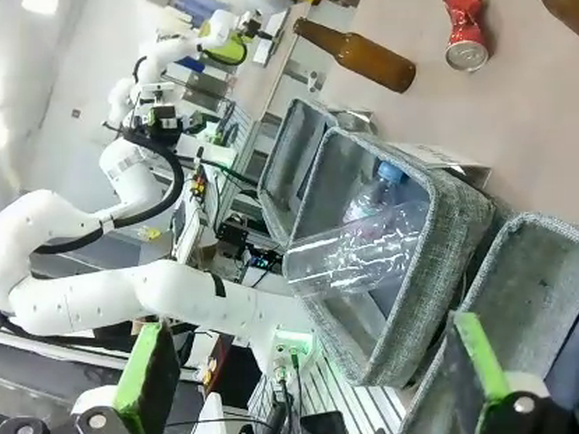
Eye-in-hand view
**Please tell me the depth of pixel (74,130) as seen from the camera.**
508.3 cm

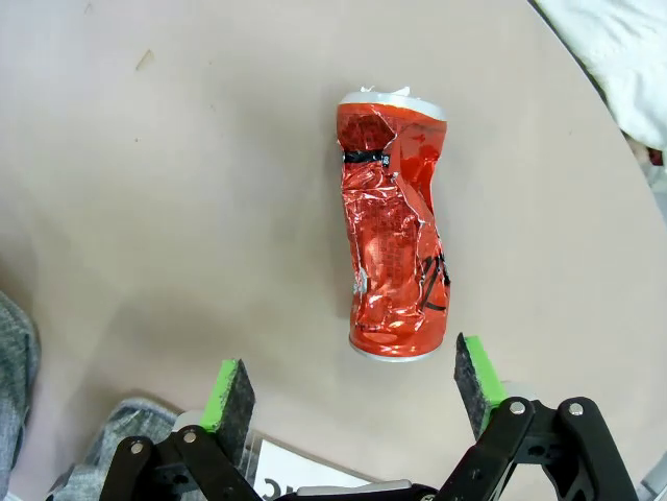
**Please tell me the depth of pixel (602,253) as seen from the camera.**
24.5 cm

